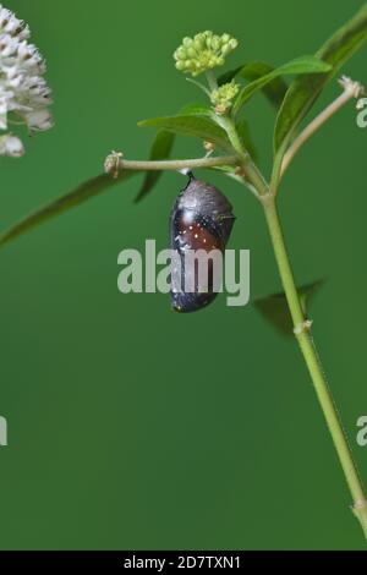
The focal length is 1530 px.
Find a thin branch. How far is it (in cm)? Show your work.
Position in the image: (164, 164)
Edge pixels: (104, 165), (237, 162)
Apparent span = √((237 - 104)² + (165 - 162)²) = 133 px
Physical span ≈ 2.6 cm
Depth = focal length · physical span / apparent span = 1530 · 2.6 / 133 = 29.9 cm
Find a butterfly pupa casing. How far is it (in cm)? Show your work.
Position in the image: (198, 234)
Edge pixels: (189, 311), (204, 182)
Apparent span = √((204 - 189)² + (311 - 182)²) = 130 px
Physical span ≈ 2.7 cm
Depth = focal length · physical span / apparent span = 1530 · 2.7 / 130 = 31.8 cm
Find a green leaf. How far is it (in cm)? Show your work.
Position in the image: (280, 71)
Edge pixels: (235, 102), (319, 59)
Apparent span = √((319 - 235)² + (102 - 59)²) = 94 px
Physical span ≈ 1.8 cm
Depth = focal length · physical span / apparent span = 1530 · 1.8 / 94 = 29.3 cm
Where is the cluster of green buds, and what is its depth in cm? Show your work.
Position in the image: (203, 51)
Edge pixels: (176, 63), (236, 40)
Apparent span = √((236 - 176)² + (63 - 40)²) = 64 px
Physical span ≈ 1.3 cm
Depth = focal length · physical span / apparent span = 1530 · 1.3 / 64 = 31.1 cm
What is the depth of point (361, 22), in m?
0.294
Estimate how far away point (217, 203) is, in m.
0.326
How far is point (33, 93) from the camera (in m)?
0.319
